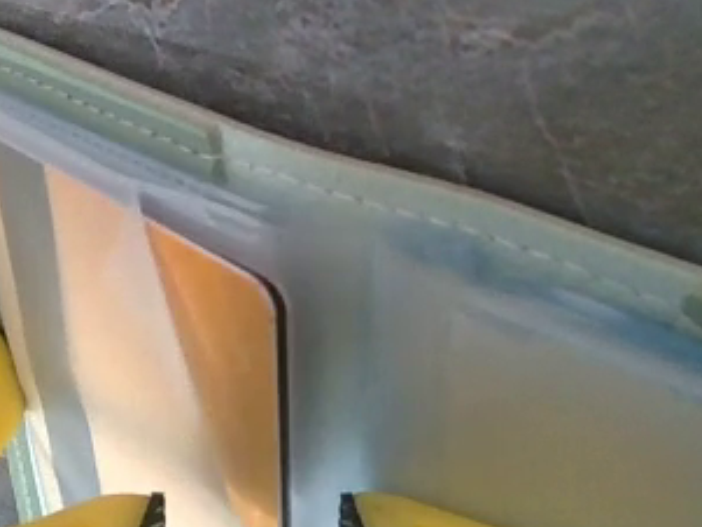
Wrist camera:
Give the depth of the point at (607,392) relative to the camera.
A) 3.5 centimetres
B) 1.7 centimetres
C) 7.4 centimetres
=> C) 7.4 centimetres
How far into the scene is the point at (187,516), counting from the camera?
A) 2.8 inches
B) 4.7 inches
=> B) 4.7 inches
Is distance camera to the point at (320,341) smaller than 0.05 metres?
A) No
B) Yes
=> A) No
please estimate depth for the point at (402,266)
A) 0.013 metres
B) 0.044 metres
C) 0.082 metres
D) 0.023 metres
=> C) 0.082 metres
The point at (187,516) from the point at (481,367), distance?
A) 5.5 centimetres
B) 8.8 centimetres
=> A) 5.5 centimetres
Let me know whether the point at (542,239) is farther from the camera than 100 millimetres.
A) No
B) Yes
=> A) No
